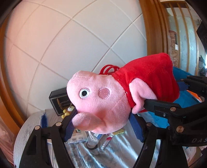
Between the dark box at (58, 100) and the pink pig plush at (103, 103), the one that comes first in depth is the pink pig plush.
The distance between the lens and the spot at (72, 53) is 54 cm.
Measured from the camera, the spot at (90, 53) is 59 cm away.
The camera depth at the spot at (58, 41) is 46 cm.
Going straight from the dark box at (58, 100) to the blue feather brush at (44, 119) covers 22 cm.
The estimated depth of the blue feather brush at (44, 119) from the camera is 46 cm.
